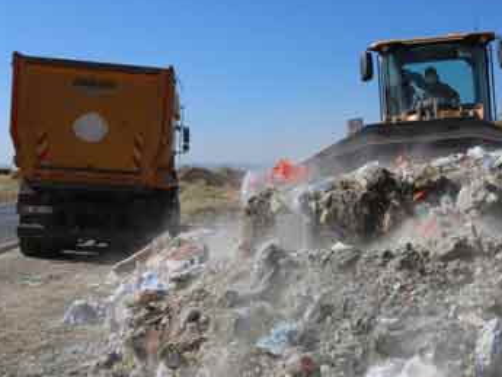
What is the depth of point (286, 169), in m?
6.77
